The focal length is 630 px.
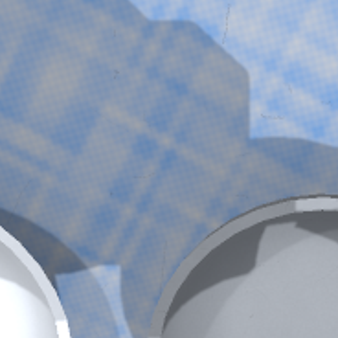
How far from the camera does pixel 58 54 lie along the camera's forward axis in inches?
6.88

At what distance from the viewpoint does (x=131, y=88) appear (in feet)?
0.570

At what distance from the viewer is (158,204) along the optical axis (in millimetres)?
180

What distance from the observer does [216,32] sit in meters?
0.167

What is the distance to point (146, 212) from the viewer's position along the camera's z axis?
18.1 centimetres

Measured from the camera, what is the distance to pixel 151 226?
0.182 metres

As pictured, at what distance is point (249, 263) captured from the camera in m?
0.174

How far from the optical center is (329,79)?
16.5 centimetres
